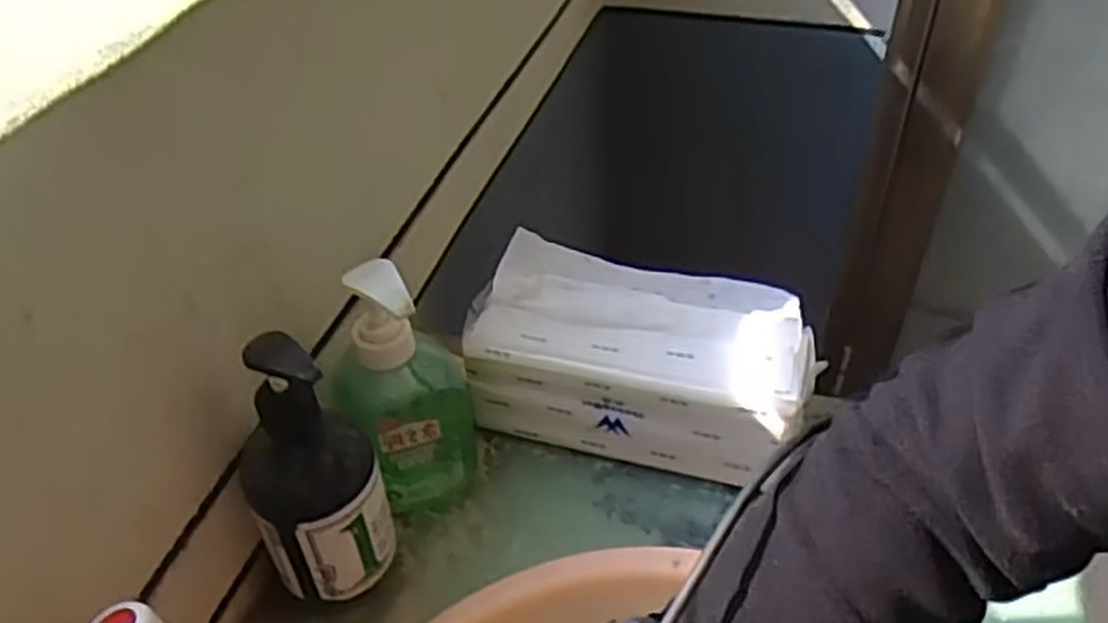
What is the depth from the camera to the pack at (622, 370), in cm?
61.5
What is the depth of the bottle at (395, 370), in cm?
53.7
